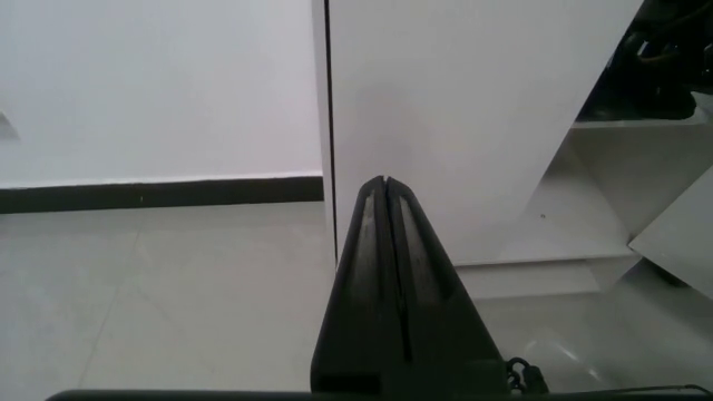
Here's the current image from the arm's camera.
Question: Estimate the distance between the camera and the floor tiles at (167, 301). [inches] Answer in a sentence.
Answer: The camera sees the floor tiles at (167, 301) at a depth of 27.3 in.

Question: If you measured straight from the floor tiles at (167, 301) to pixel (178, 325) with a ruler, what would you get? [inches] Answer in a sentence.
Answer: The 3D distance between the floor tiles at (167, 301) and pixel (178, 325) comes to 2.3 in.

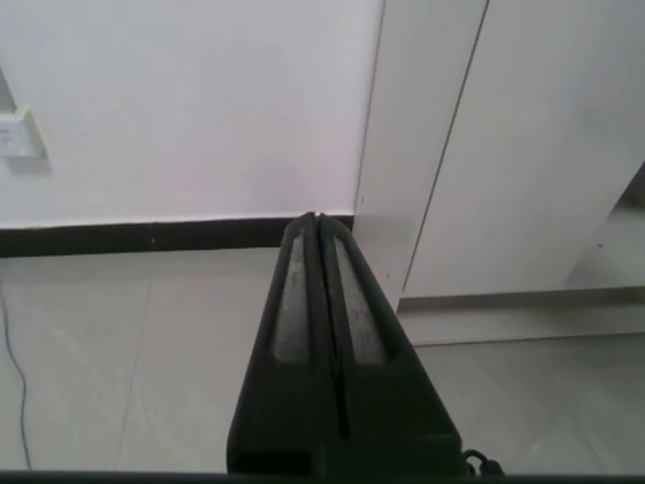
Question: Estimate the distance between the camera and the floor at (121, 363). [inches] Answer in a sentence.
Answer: The camera sees the floor at (121, 363) at a depth of 28.7 in.

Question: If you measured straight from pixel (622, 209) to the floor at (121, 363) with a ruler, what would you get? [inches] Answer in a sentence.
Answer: The 3D distance between pixel (622, 209) and the floor at (121, 363) comes to 39.8 in.

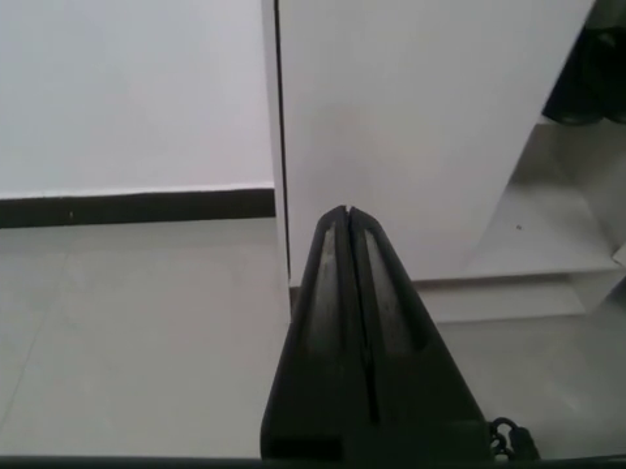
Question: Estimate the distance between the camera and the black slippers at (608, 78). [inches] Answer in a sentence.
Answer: The camera sees the black slippers at (608, 78) at a depth of 21.8 in.

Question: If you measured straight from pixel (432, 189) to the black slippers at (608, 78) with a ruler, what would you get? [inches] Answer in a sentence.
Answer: The 3D distance between pixel (432, 189) and the black slippers at (608, 78) comes to 11.5 in.

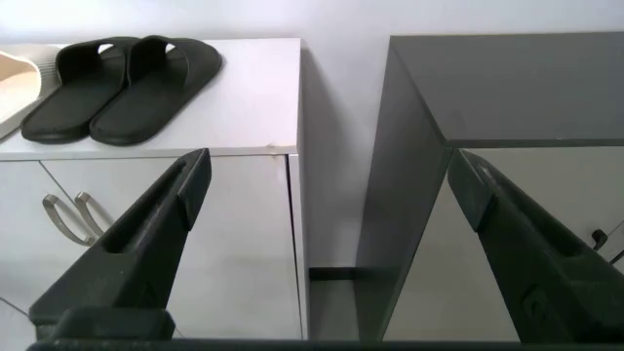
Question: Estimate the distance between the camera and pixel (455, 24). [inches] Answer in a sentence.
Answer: The camera sees pixel (455, 24) at a depth of 24.4 in.

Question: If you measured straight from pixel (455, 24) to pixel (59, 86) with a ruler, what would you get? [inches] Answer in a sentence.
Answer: The 3D distance between pixel (455, 24) and pixel (59, 86) comes to 26.8 in.

